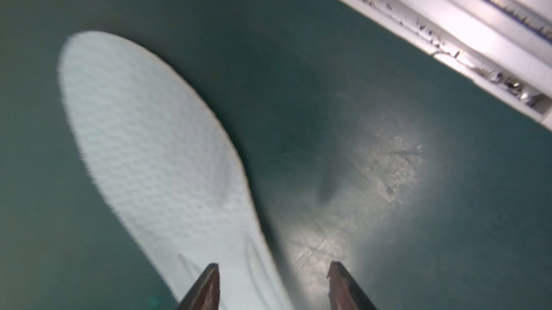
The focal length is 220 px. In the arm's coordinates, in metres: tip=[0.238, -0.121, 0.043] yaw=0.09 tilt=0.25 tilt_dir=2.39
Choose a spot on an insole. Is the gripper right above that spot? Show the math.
Insole: pixel (160, 157)
Where the gripper would land: (285, 227)
Offset right in the picture ≈ -0.071 m
Offset up in the picture ≈ 0.041 m
Picture right, in the arm's axes = (cos(yaw), sin(yaw)) = (cos(0.09), sin(0.09)) = (0.996, 0.090)
Picture up, in the arm's axes = (-sin(yaw), cos(yaw)) = (-0.090, 0.996)
Move = offset right × picture right + offset up × picture up = -0.071 × (0.996, 0.090) + 0.041 × (-0.090, 0.996) = (-0.074, 0.034) m
Target = tip + move = (0.238, -0.121) + (-0.074, 0.034) = (0.164, -0.087) m
Length of the move = √((-0.074)² + 0.034²) = 0.081 m
Lined up (within 0.02 m)? 0.081 ≥ 0.02, so no
